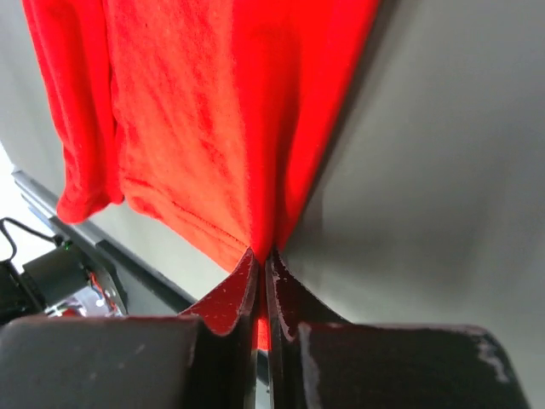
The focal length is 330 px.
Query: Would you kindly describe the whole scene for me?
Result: A dark two-fingered gripper at the bottom of the view is pinching a bright red piece of fabric, which is bunched into folds at the fingertips. The fabric lies over a plain grey surface. At the lower left, beyond the surface's edge, there is some black equipment with a cable.
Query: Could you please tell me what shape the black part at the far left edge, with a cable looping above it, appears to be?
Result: Roughly cylindrical
Query: How far from the camera would you say the red t-shirt at pixel (214, 112) is?
Result: 12.9 cm
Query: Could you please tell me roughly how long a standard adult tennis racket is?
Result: About 27 inches (69 cm)
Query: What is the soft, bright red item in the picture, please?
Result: A piece of fabric, possibly a garment
